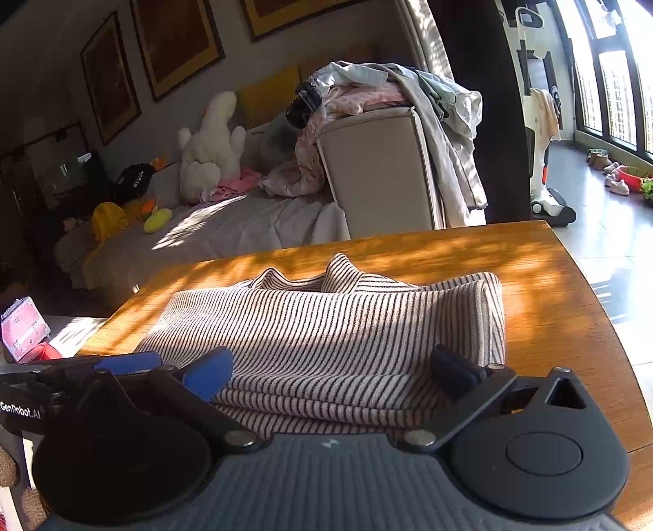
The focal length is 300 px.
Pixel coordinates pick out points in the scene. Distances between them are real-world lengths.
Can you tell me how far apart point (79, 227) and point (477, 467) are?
2.59m

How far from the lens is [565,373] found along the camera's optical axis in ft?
0.26

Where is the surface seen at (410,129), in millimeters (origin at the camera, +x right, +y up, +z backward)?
(174, 318, -585)

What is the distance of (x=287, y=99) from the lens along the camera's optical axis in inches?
51.81

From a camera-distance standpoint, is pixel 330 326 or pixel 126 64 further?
pixel 126 64

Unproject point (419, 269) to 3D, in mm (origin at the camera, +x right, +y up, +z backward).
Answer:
(81, 7, -270)

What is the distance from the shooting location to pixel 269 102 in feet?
4.41

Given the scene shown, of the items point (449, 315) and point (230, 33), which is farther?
point (230, 33)

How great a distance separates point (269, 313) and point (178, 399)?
0.464 feet

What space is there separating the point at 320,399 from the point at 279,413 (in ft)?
0.09

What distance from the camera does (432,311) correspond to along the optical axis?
16.9 centimetres

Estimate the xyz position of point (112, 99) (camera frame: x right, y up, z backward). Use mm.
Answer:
(-1836, 1499, -1736)

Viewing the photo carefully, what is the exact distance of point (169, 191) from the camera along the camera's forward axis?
1.69 m

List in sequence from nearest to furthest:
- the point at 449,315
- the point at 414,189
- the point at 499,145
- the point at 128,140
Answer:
the point at 449,315
the point at 414,189
the point at 499,145
the point at 128,140

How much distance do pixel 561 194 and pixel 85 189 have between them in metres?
3.70

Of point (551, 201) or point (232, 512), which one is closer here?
point (232, 512)

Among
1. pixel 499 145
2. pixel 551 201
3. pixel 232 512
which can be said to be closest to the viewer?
pixel 232 512

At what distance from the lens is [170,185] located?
1.69 metres

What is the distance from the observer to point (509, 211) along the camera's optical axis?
1065mm

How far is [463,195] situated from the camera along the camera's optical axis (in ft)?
2.63

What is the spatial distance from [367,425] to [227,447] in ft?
0.33

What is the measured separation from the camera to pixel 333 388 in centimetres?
14.7
